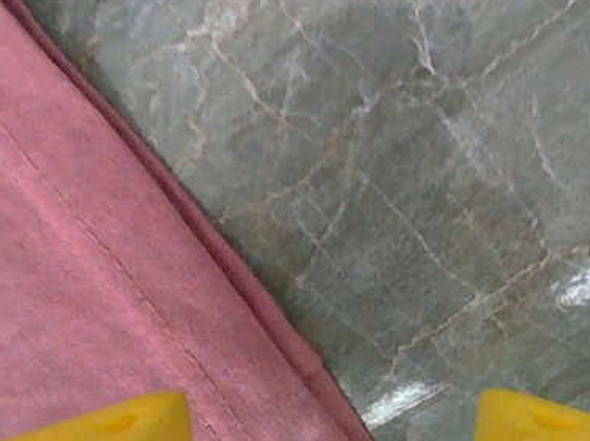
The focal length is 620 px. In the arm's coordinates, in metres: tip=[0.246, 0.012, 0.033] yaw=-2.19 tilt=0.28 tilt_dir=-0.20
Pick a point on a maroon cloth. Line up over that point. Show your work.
Maroon cloth: pixel (24, 274)
Going straight down, the gripper lands at: (345, 353)
Error right in the image ≈ -0.061 m
Error up in the image ≈ 0.014 m
Image right, in the arm's axes = (cos(yaw), sin(yaw)) = (cos(-2.19), sin(-2.19)) = (-0.580, -0.814)
Image up, in the arm's axes = (-sin(yaw), cos(yaw)) = (0.814, -0.580)
Move = error right · image right + error up · image up = -0.061 · (-0.580, -0.814) + 0.014 · (0.814, -0.580) = (0.047, 0.042) m
Target = tip + move = (0.246, 0.012) + (0.047, 0.042) = (0.293, 0.054) m
Length of the move = √(0.047² + 0.042²) = 0.063 m
Lined up to begin with (within 0.02 m)? 0.063 ≥ 0.02, so no
